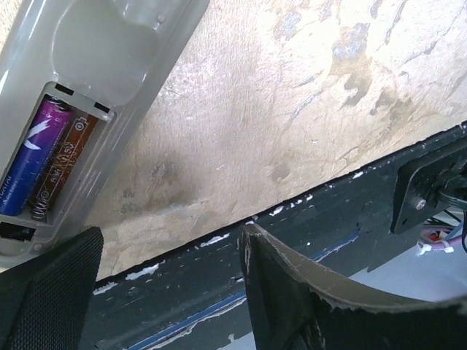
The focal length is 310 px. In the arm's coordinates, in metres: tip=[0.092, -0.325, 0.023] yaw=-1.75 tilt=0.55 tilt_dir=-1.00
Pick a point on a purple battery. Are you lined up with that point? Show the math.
Purple battery: at (53, 114)
Spot straight below the gripper: (161, 210)
Offset right in the image ≈ -0.043 m
Offset up in the image ≈ 0.061 m
Image right, in the arm's axes = (cos(yaw), sin(yaw)) = (cos(-1.75), sin(-1.75)) = (-0.178, -0.984)
Image up, in the arm's axes = (-sin(yaw), cos(yaw)) = (0.984, -0.178)
Move = offset right * image right + offset up * image up = -0.043 * (-0.178, -0.984) + 0.061 * (0.984, -0.178) = (0.068, 0.031) m
New position = tip + move = (0.092, -0.325) + (0.068, 0.031) = (0.160, -0.294) m
Length of the move = sqrt(0.068^2 + 0.031^2) = 0.075 m
Lined up (within 0.02 m)? 0.075 >= 0.02, so no
